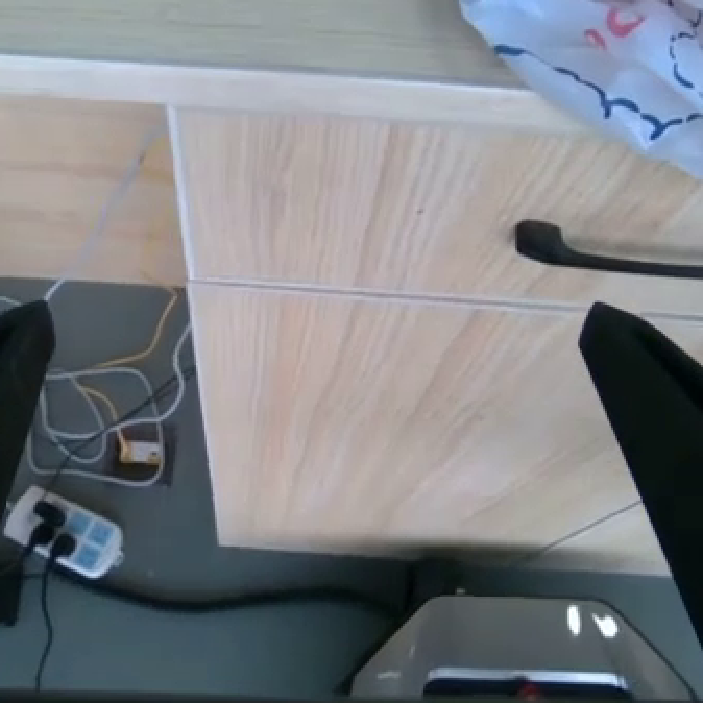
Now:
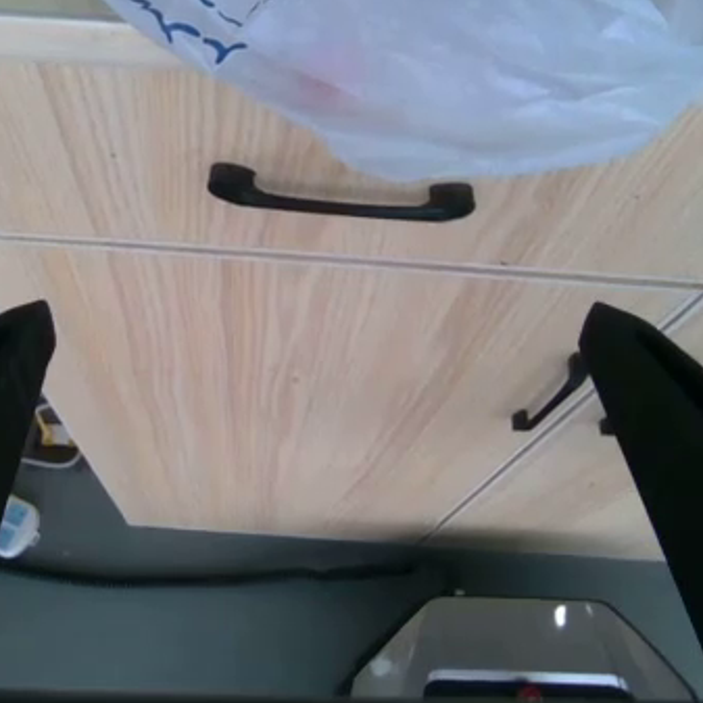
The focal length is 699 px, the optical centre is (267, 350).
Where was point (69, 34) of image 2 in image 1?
[449, 98]
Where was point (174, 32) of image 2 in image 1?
[615, 107]
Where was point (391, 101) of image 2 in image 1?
out of view
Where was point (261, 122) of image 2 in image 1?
[598, 184]
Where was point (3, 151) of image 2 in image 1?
[304, 205]
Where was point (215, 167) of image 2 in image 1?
[524, 225]
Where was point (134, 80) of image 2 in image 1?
[488, 141]
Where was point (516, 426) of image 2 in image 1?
hidden
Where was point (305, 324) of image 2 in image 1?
[524, 368]
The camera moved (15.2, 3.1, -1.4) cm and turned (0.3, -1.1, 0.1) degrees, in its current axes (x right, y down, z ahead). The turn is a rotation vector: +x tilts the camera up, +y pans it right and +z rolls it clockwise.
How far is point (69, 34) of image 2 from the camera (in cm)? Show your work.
Match in image 1: (449, 98)
Lens distortion: small
With the camera's turn undone = (449, 98) rotated by (-0.3, 1.1, -0.1) degrees = (463, 101)
Parallax in x = 463 - 69 = 394 px
Pixels from centre = 463 - 267 = 196 px
Depth = (focal length × move right - pixels from centre × move ahead) / parallax = (699 × 15.2 - 196 × (-1.4)) / 394 = (10624.8 - (-274.4)) / 394 = 10899.2 / 394 = 27.7 cm
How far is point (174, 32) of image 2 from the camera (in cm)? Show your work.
Match in image 1: (615, 107)
Lens distortion: small
With the camera's turn undone = (615, 107) rotated by (-0.3, 1.1, -0.1) degrees = (631, 108)
Parallax in x = 631 - 174 = 457 px
Pixels from centre = 631 - 267 = 364 px
Depth = (focal length × move right - pixels from centre × move ahead) / parallax = (699 × 15.2 - 364 × (-1.4)) / 457 = (10624.8 - (-509.6)) / 457 = 11134.4 / 457 = 24.4 cm
